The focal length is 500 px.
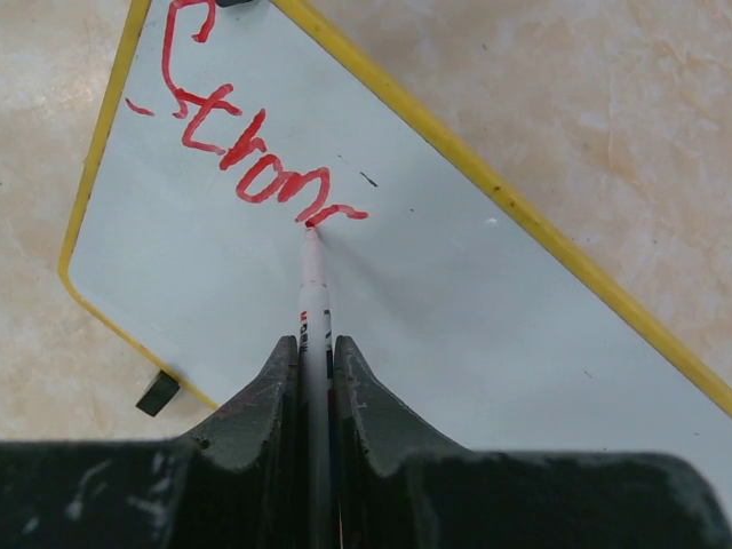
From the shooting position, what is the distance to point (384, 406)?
0.294 feet

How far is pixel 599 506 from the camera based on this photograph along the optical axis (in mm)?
32

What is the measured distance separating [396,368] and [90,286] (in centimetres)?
17.1

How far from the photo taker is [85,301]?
273 mm

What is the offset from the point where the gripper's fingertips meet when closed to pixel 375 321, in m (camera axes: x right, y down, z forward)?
(0.017, -0.002, 0.058)

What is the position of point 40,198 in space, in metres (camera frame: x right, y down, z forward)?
(-0.195, -0.046, 0.282)

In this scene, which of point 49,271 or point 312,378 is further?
point 49,271

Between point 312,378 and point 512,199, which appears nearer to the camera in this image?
point 312,378

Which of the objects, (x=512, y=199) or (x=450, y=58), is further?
(x=450, y=58)

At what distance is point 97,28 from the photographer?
28.9 centimetres

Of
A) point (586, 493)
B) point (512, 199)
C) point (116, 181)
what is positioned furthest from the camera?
point (116, 181)

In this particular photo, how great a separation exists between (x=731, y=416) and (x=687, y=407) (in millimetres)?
13

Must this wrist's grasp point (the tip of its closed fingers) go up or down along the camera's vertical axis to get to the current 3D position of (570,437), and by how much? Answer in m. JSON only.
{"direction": "down", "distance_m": 0.046}

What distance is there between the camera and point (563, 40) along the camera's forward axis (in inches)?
14.09

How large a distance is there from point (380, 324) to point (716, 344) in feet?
1.034

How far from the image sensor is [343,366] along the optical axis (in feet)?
0.363

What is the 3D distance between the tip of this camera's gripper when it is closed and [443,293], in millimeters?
57

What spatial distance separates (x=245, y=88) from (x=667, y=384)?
6.98 inches

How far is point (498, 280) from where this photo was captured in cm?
17.3

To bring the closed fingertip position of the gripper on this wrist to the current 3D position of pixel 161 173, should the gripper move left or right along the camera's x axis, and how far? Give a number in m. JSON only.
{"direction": "left", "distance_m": 0.069}

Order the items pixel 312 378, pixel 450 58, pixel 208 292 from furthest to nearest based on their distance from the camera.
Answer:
1. pixel 450 58
2. pixel 208 292
3. pixel 312 378

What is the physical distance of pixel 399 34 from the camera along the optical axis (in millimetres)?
331

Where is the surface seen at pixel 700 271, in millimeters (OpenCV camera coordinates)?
(249, -2, 382)

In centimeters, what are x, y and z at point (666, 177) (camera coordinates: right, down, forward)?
(22.0, -7.1, 37.6)

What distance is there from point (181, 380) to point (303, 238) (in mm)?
153

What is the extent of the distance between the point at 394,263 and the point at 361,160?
41 millimetres

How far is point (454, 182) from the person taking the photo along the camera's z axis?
156mm
